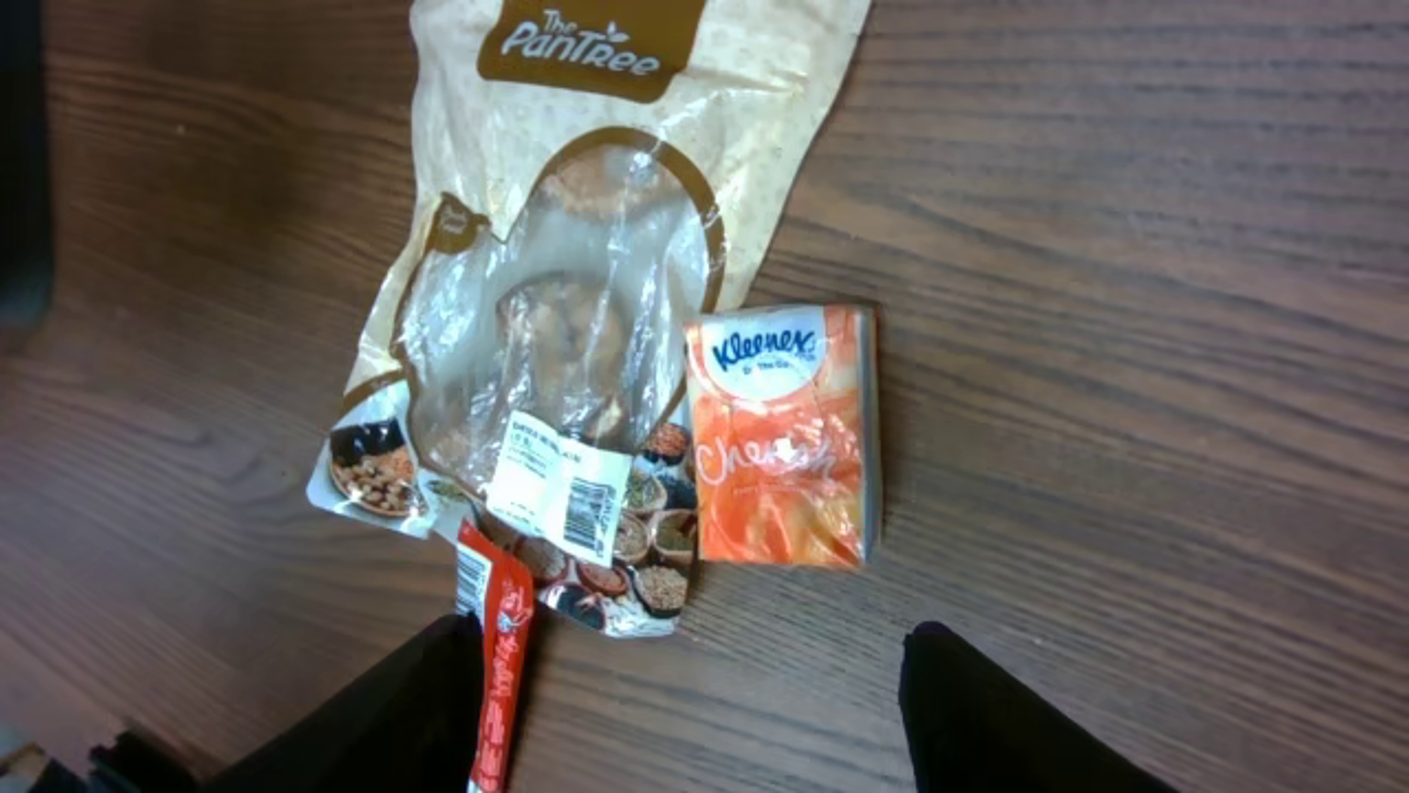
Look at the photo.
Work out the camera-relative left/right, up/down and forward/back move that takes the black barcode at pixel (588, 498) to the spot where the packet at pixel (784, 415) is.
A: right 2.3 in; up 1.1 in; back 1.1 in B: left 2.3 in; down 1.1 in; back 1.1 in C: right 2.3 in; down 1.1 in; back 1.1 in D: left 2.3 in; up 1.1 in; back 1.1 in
A: right 2.3 in; up 1.1 in; back 1.1 in
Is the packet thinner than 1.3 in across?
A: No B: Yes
A: No
